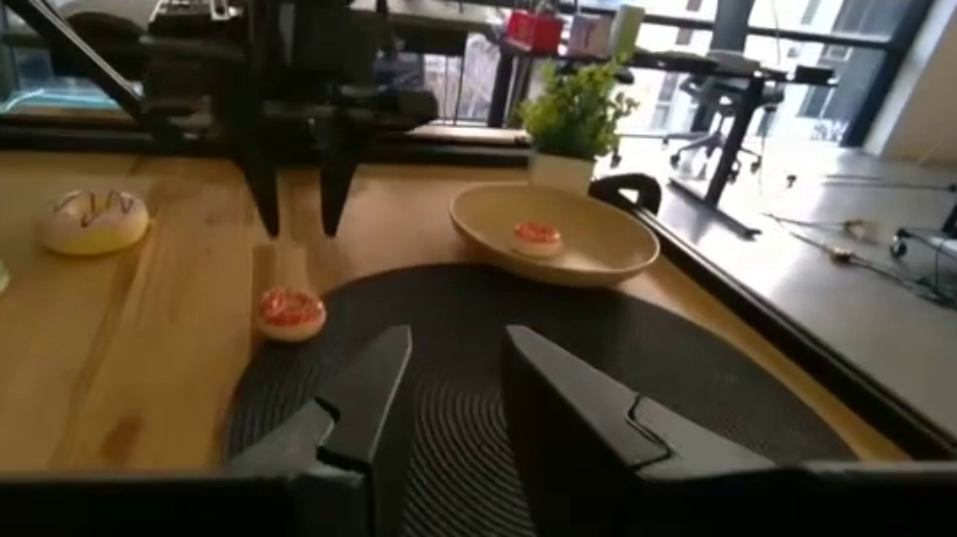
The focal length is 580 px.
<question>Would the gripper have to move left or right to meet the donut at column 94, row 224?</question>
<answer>left</answer>
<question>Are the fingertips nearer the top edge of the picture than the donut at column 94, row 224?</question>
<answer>no</answer>
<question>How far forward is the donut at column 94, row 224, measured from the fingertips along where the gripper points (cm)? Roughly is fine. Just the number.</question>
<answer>34</answer>
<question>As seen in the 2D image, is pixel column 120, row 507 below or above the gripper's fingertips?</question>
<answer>below</answer>
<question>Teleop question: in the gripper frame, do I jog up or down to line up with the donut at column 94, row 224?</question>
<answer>down</answer>
